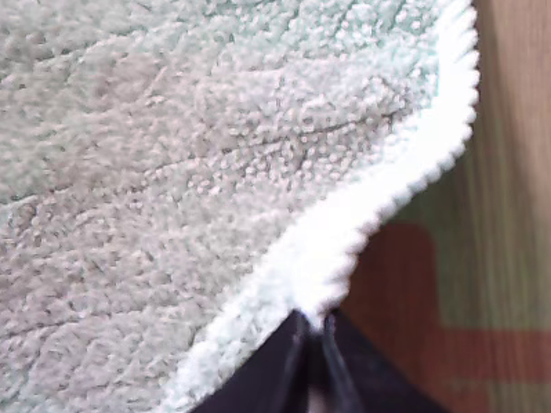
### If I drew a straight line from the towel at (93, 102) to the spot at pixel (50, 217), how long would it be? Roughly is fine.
About 0.04 m.

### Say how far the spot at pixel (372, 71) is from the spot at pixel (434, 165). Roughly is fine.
About 0.03 m.

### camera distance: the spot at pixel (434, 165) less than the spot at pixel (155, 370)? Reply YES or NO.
YES.

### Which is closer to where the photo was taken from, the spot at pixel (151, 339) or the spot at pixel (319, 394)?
The spot at pixel (319, 394).

